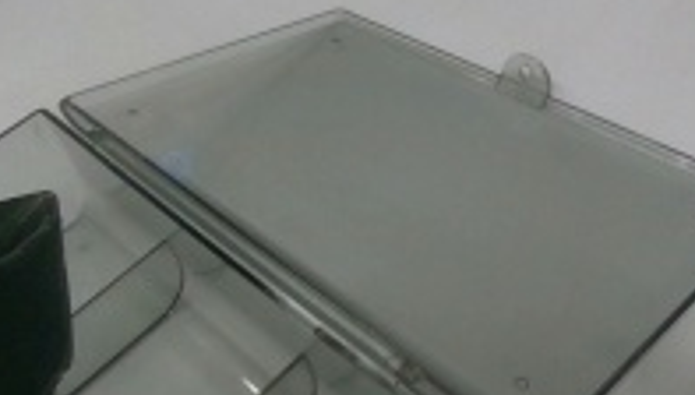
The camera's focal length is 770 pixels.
(1) Okay, the spot at (336, 82) versus the spot at (485, 290): which one's closer to the camera? Reply in plain English.
Solution: Looking at the spot at (336, 82) and the spot at (485, 290), what sits nearer the lens is the spot at (485, 290).
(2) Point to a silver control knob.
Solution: I don't see a silver control knob.
